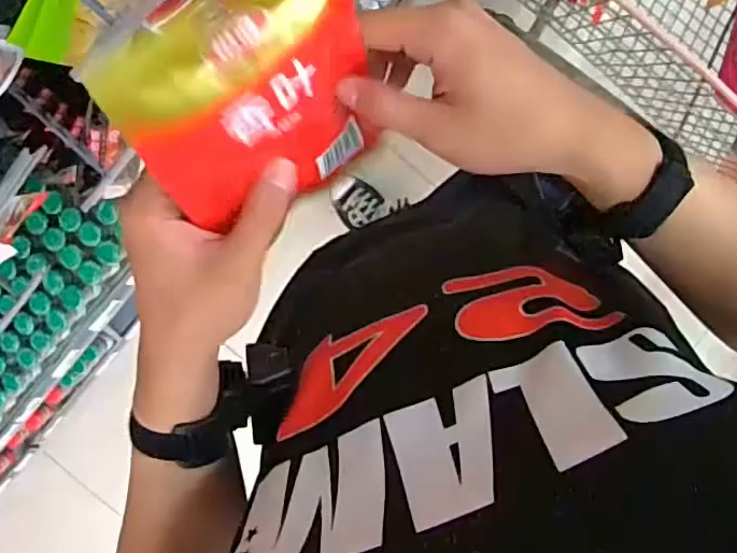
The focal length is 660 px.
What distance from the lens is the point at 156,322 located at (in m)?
0.337

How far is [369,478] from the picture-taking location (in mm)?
300

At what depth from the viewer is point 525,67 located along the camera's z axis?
296 mm

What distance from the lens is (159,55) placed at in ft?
0.845

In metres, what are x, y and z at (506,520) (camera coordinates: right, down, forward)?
(0.055, 0.093, 0.236)

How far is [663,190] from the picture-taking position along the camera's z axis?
12.43 inches

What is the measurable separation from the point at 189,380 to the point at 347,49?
0.197 metres

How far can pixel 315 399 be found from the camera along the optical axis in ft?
1.212

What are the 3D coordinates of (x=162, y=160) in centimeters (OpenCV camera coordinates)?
(-9.4, -5.2, 28.7)

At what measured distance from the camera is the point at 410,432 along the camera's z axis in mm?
313

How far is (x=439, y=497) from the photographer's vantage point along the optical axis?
10.36 inches

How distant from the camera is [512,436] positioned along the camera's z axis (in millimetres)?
279

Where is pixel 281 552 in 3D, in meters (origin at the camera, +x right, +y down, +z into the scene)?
(-0.033, 0.124, 0.275)
